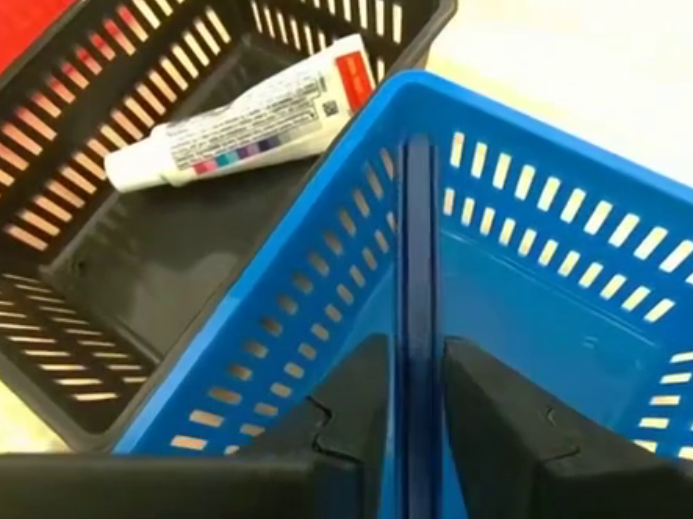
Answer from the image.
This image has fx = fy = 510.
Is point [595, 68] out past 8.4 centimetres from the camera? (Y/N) Y.
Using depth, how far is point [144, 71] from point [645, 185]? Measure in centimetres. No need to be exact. I get 17 centimetres.
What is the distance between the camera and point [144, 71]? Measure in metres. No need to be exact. That's 0.19 metres.
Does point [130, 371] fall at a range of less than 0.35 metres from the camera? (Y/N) Y.
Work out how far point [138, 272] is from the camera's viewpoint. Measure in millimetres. Somewhere near 192 millimetres.
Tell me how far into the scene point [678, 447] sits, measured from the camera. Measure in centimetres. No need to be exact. Roughly 12 centimetres.
